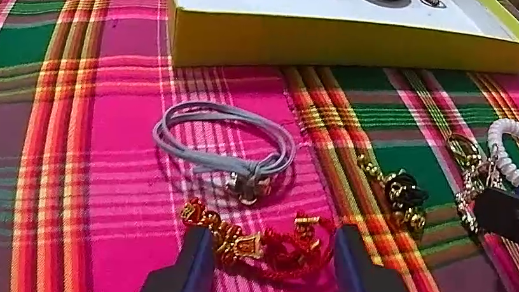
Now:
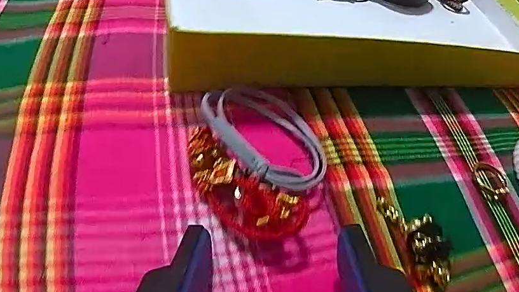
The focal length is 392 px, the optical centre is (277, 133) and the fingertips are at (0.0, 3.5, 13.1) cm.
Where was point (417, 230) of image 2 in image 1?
[393, 180]
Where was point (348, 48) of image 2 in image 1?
[332, 30]
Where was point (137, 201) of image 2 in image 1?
[146, 154]
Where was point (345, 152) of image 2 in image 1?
[328, 117]
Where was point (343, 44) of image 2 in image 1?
[328, 26]
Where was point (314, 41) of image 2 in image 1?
[303, 21]
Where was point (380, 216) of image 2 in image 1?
[360, 171]
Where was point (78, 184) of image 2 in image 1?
[93, 139]
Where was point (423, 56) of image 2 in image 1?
[401, 38]
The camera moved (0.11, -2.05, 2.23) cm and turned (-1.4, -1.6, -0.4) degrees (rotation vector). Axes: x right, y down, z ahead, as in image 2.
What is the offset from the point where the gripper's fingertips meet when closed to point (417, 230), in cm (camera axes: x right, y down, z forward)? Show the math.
Match in image 1: (393, 180)
Lens distortion: too large to triangulate
Estimated depth ≈ 13.9 cm
Right of the camera ≈ 5.3 cm
Down from the camera ≈ 3.7 cm
Offset = (right, down, depth) - fingertips = (5.3, 3.7, 13.9) - (0.0, 3.5, 13.1) = (5.3, 0.2, 0.8) cm
Between the fingers? no
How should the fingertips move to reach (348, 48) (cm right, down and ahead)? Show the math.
Match in image 1: (332, 30)
Lens distortion: too large to triangulate
Estimated depth ≈ 17.5 cm
Right of the camera ≈ 3.3 cm
Down from the camera ≈ -3.9 cm
Offset = (right, down, depth) - fingertips = (3.3, -3.9, 17.5) - (0.0, 3.5, 13.1) = (3.3, -7.4, 4.4) cm
Between the fingers? no
